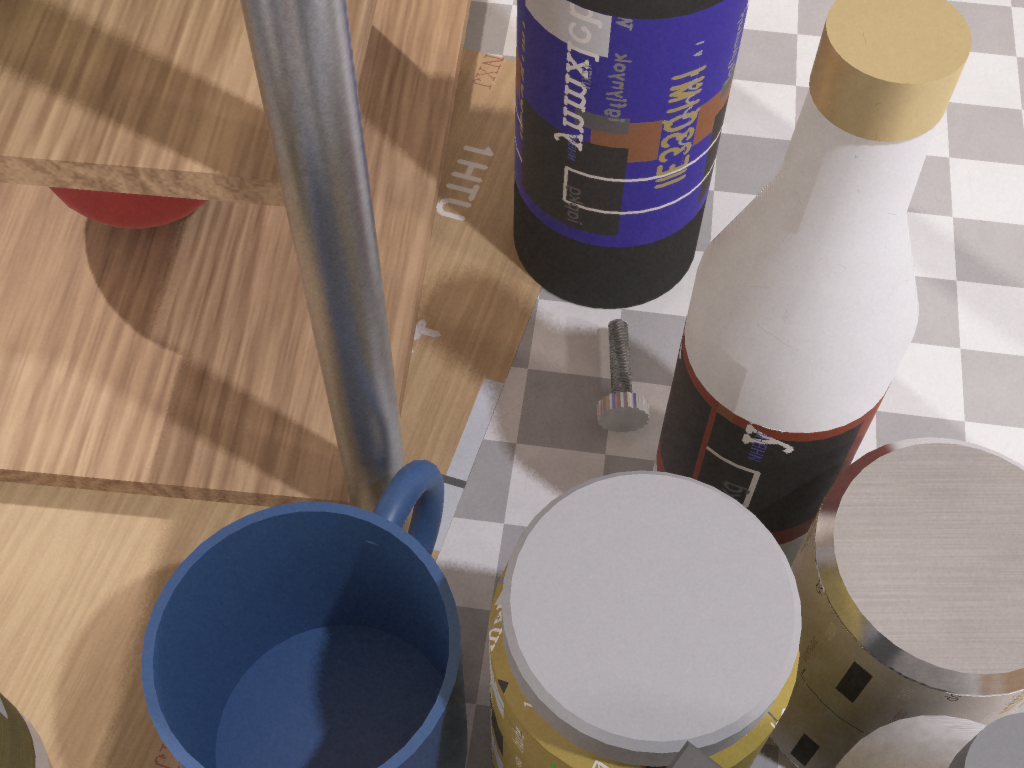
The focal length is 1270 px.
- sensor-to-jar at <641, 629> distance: 295 millimetres.
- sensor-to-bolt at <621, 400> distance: 465 millimetres.
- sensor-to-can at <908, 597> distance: 328 millimetres.
